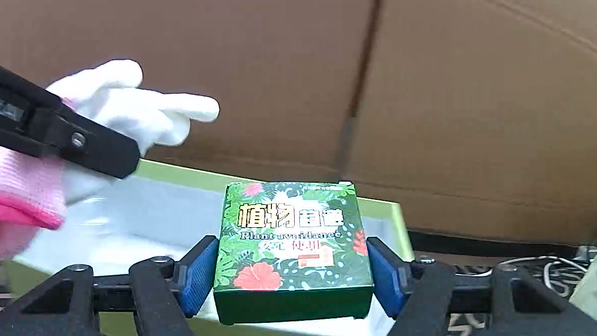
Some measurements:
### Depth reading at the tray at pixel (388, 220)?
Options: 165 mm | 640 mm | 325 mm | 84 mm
325 mm

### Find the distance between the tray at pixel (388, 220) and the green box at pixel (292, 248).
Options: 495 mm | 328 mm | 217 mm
217 mm

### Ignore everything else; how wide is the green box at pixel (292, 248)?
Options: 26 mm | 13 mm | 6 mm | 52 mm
52 mm

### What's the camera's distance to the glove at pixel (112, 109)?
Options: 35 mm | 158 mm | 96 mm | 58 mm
158 mm

